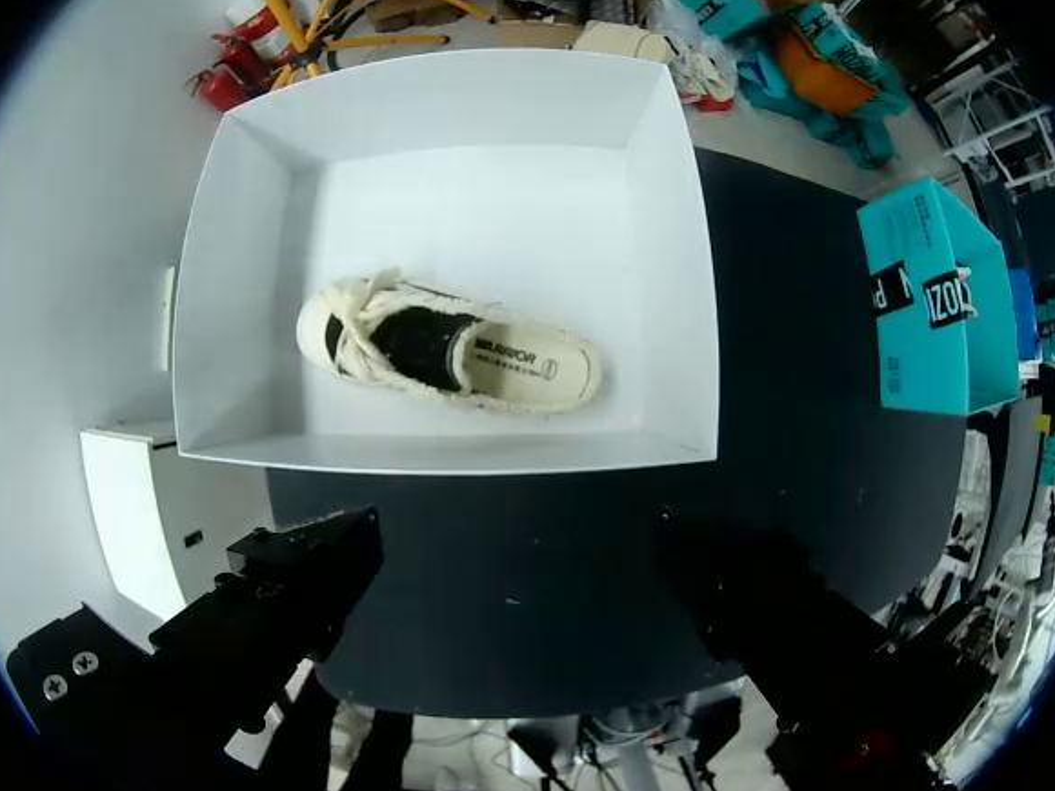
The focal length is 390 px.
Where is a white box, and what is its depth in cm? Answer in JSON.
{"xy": [524, 180], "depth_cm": 34.1}
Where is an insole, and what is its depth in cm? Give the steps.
Location: (515, 362)
Edges: (524, 403), (531, 327)
Size in the image = √((531 − 524)² + (403 − 327)²) = 76 px
True size ≈ 6.3 cm
Depth = focal length × true size ÷ size in the image = 390 × 6.3 ÷ 76 = 32.3 cm
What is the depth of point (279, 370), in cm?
34.0
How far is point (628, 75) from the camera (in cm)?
21.9
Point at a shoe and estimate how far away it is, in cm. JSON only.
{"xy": [382, 330], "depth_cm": 27.8}
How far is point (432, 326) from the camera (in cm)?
27.0
